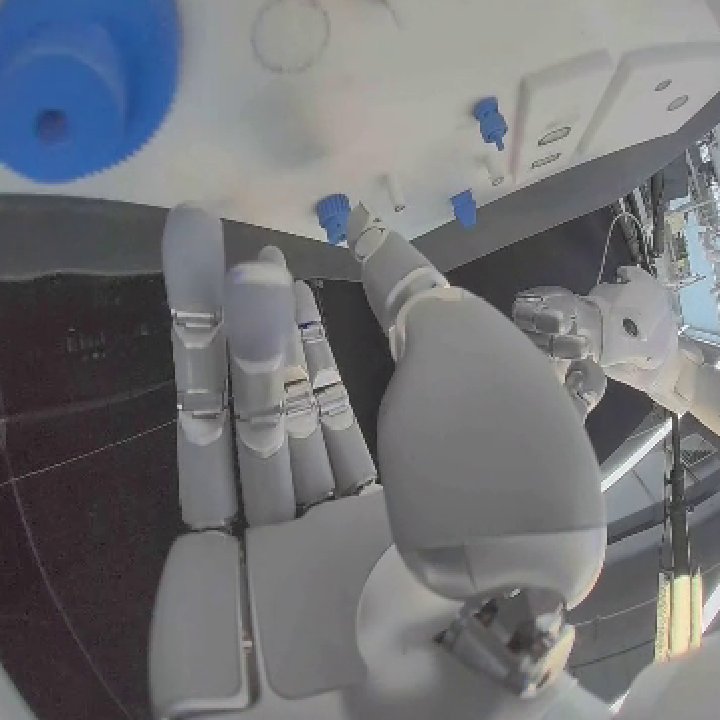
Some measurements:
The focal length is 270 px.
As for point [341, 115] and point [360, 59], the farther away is point [341, 115].
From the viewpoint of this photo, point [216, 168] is 10 centimetres away.
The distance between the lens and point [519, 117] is 11 centimetres.
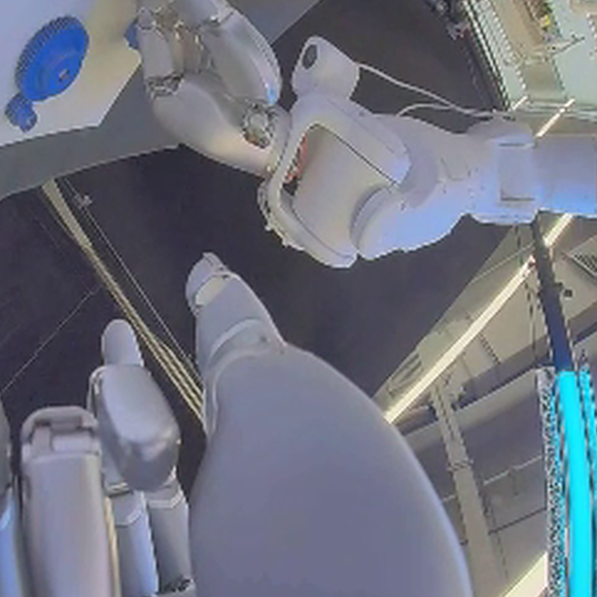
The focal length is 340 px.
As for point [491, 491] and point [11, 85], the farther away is point [491, 491].
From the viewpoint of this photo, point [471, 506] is 215 centimetres away.
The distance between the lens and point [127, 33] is 26 centimetres.
